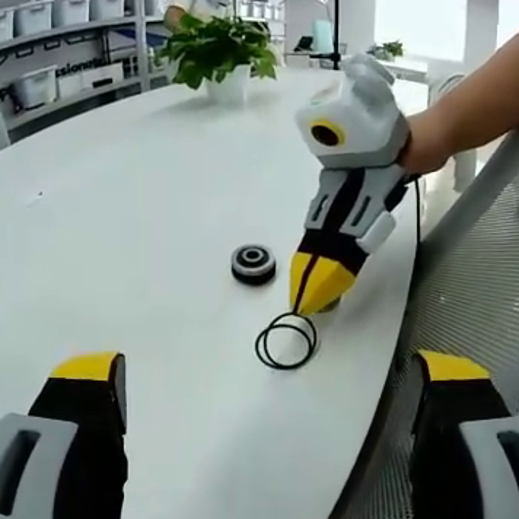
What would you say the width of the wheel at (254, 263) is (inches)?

1.6 in

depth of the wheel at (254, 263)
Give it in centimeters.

28.6 cm

